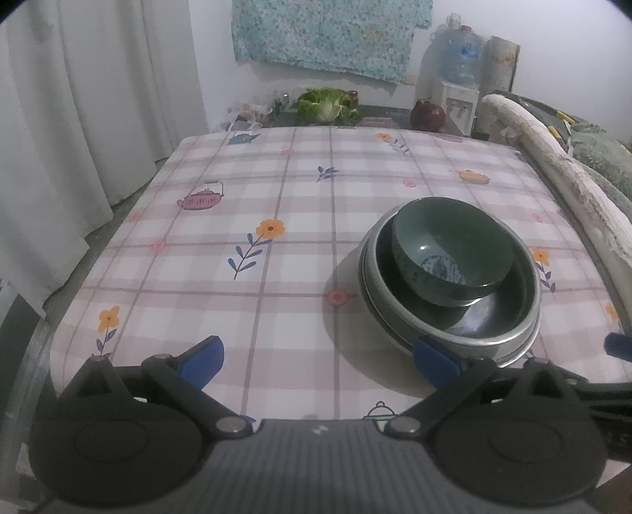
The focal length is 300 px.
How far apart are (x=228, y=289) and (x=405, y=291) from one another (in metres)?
0.173

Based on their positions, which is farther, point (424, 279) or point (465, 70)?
point (465, 70)

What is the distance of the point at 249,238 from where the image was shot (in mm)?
341

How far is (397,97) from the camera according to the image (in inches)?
73.10

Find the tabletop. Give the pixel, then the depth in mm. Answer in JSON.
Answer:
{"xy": [277, 198], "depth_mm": 395}

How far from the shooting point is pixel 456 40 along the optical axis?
128.3 centimetres

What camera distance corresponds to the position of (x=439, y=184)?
0.423 meters

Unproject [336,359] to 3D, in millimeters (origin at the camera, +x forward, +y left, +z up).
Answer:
(239, -16, -76)

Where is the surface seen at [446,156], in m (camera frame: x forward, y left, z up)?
(0.495, -0.245, 0.213)

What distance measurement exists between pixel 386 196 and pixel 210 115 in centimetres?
163.7

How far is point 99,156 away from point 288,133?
1095 millimetres

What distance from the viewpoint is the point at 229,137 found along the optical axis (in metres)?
0.555

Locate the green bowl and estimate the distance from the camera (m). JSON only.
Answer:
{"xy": [450, 257], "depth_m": 0.285}

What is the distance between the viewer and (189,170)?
46.6cm

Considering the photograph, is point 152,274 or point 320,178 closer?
point 152,274

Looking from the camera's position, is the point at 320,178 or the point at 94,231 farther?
the point at 94,231

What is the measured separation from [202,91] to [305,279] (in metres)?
1.651

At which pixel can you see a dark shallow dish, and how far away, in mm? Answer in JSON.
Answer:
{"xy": [497, 316], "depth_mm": 237}

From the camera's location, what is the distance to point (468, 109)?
5.266 ft

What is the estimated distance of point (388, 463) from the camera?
0.047 meters
